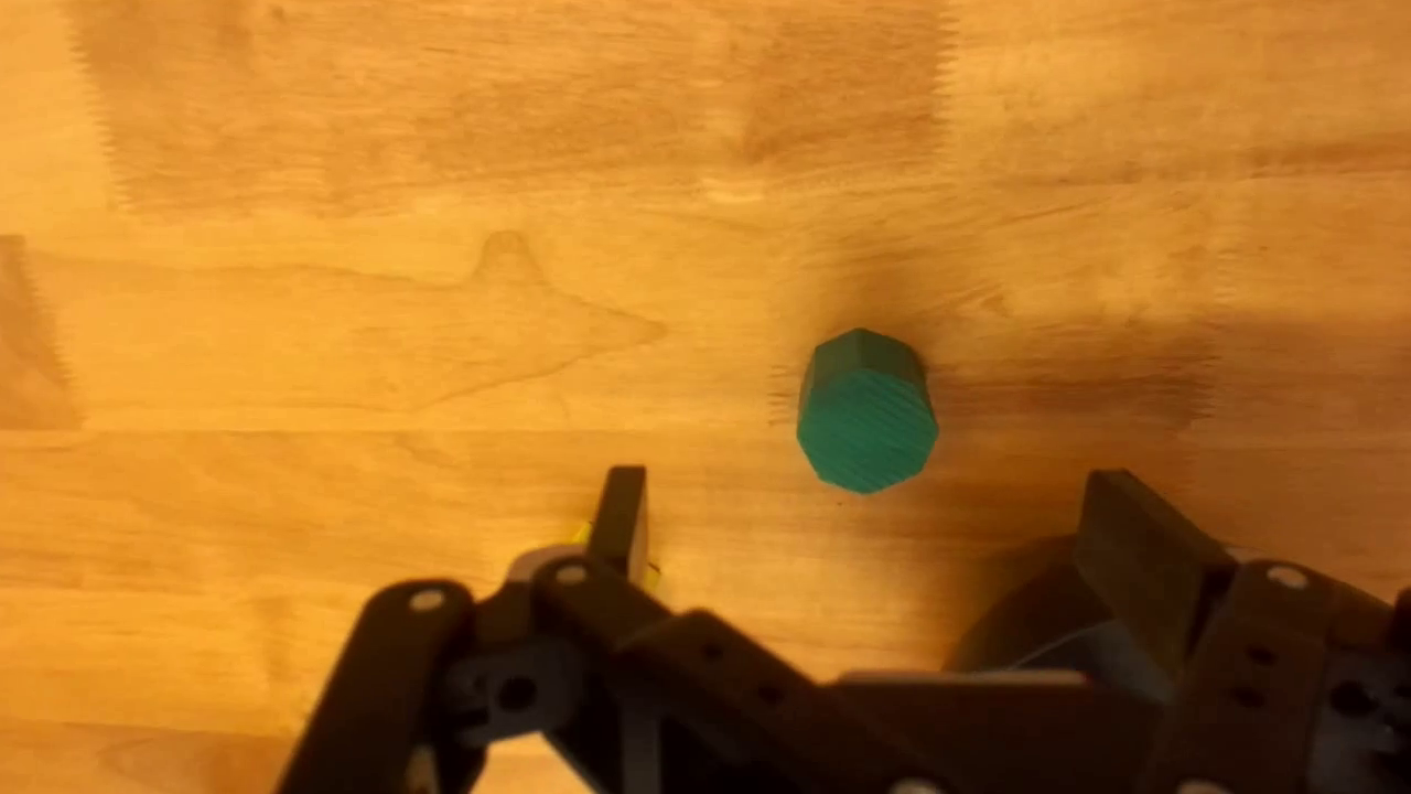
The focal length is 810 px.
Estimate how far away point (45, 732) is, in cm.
39.2
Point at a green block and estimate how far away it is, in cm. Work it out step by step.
Position in the image: (869, 431)
Opposite edges: (842, 334), (881, 488)
Size in pixels = √((881 − 842)² + (488 − 334)²) = 159 px
Real size ≈ 4.9 cm
Depth = focal length × real size / size in pixels = 810 × 4.9 / 159 = 25.0 cm
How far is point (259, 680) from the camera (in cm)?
35.8
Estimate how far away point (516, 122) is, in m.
0.25
